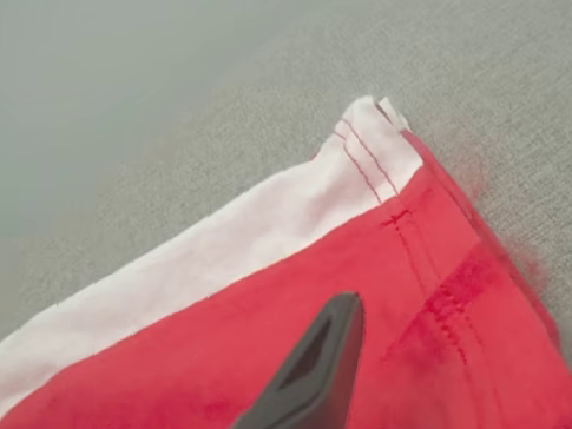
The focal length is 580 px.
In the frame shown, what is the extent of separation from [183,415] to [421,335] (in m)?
0.067

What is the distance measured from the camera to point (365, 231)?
162 mm

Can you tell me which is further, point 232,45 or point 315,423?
point 232,45

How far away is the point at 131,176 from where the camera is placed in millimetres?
332

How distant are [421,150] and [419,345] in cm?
6.6

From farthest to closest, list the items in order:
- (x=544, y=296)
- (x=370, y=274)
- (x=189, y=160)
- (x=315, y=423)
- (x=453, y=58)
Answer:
(x=189, y=160) > (x=453, y=58) > (x=370, y=274) > (x=544, y=296) > (x=315, y=423)

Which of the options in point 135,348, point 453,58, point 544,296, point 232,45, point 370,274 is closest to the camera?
point 544,296

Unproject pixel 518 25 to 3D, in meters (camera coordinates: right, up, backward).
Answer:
(0.080, 0.068, -0.197)

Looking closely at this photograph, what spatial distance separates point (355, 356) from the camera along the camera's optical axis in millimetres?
101

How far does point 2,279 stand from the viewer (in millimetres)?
342

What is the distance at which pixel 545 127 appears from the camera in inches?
6.04

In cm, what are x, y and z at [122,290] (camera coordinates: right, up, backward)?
(-4.7, -2.4, -19.7)

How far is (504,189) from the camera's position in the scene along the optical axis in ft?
0.485

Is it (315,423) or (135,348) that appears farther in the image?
(135,348)

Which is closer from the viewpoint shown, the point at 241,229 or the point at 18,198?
the point at 241,229

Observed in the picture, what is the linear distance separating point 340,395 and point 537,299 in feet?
0.183

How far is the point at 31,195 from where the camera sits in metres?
0.762

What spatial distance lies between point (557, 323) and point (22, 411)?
0.156m

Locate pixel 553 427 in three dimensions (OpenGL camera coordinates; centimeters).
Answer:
(4.6, -3.8, -9.4)

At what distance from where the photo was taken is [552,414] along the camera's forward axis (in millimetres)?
96

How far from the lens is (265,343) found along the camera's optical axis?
0.158 m

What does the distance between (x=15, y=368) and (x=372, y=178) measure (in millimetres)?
121
